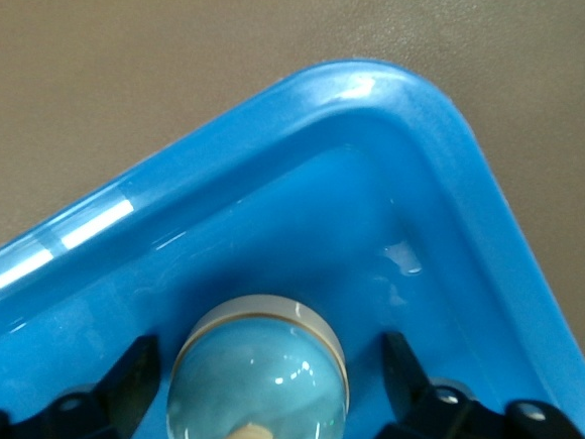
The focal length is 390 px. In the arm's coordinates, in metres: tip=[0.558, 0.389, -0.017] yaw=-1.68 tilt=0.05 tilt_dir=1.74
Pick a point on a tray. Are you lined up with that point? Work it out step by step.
Tray: pixel (395, 129)
Where the gripper would land: (271, 342)
Offset right in the picture ≈ 0.041 m
Offset up in the picture ≈ 0.086 m
Picture right, in the arm's axes = (cos(yaw), sin(yaw)) = (cos(-1.68), sin(-1.68)) = (-0.109, -0.994)
Picture up, in the arm's axes = (-sin(yaw), cos(yaw)) = (0.994, -0.109)
Move = offset right × picture right + offset up × picture up = 0.041 × (-0.109, -0.994) + 0.086 × (0.994, -0.109) = (0.081, -0.050) m
Target = tip + move = (0.558, 0.389) + (0.081, -0.050) = (0.639, 0.339) m
Distance to move = √(0.081² + (-0.050)²) = 0.095 m
Lined up (within 0.02 m)? 0.095 ≥ 0.02, so no
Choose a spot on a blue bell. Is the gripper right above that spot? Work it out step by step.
Blue bell: pixel (259, 387)
Where the gripper would land: (271, 342)
Offset right in the picture ≈ 0.002 m
Offset up in the picture ≈ 0.012 m (measured in the arm's xy plane; from this camera angle, the point appears below the landing spot)
Picture right, in the arm's axes = (cos(yaw), sin(yaw)) = (cos(-1.68), sin(-1.68)) = (-0.109, -0.994)
Picture up, in the arm's axes = (-sin(yaw), cos(yaw)) = (0.994, -0.109)
Move = offset right × picture right + offset up × picture up = 0.002 × (-0.109, -0.994) + 0.012 × (0.994, -0.109) = (0.012, -0.003) m
Target = tip + move = (0.558, 0.389) + (0.012, -0.003) = (0.570, 0.386) m
Distance to move = √(0.012² + (-0.003)²) = 0.012 m
Lined up (within 0.02 m)? 0.012 < 0.02, so yes
